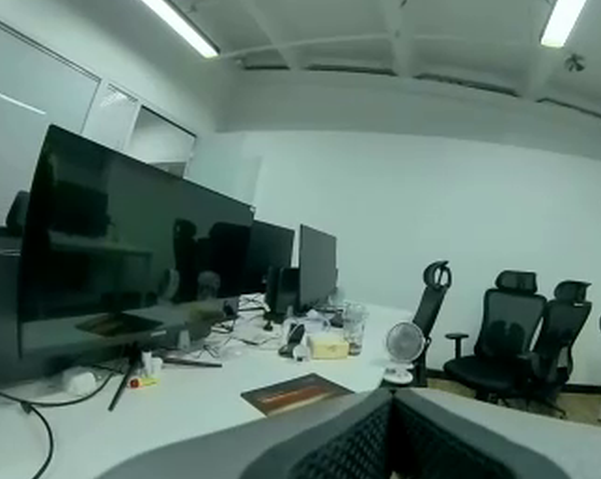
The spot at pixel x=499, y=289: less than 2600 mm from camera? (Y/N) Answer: Y
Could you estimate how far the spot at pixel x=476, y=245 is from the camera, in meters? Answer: 2.335 m
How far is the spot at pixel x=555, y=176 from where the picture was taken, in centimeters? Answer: 207.4 cm
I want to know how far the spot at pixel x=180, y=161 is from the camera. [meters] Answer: 3.568 m
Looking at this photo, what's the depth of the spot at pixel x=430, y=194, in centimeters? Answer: 261.4 cm
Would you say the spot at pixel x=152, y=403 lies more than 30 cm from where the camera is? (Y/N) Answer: Y
